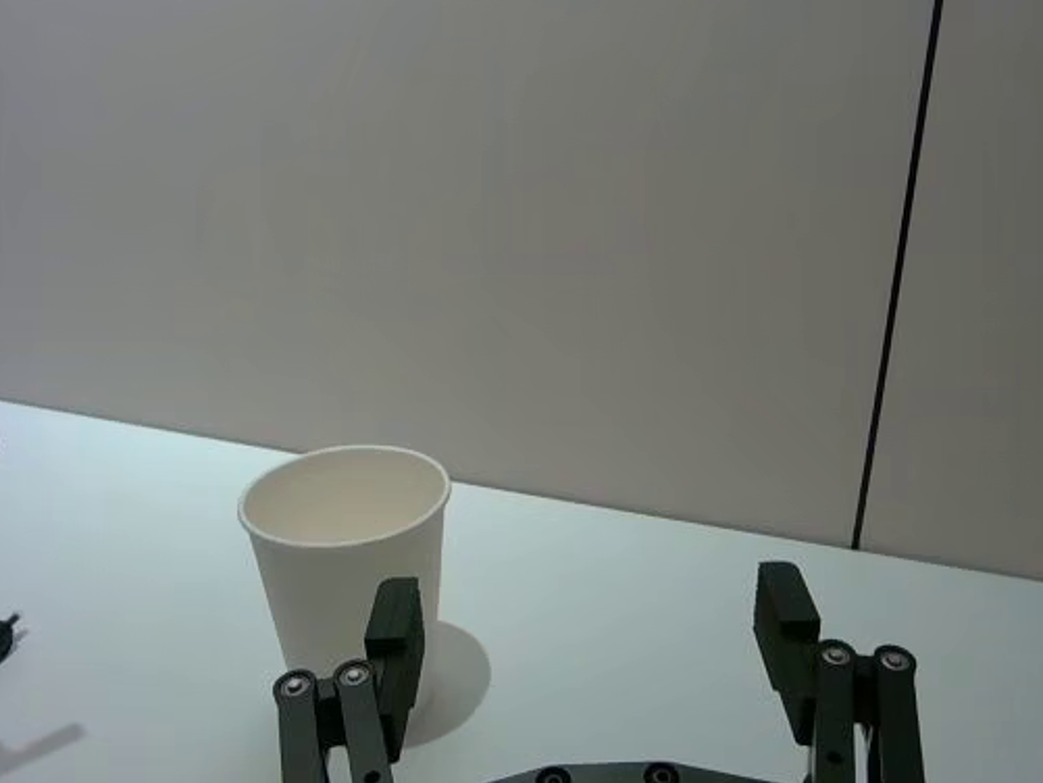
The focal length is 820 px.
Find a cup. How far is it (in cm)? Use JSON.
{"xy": [340, 519], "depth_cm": 39.4}
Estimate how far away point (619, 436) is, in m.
0.54
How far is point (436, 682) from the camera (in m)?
0.41
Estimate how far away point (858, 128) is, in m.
0.43
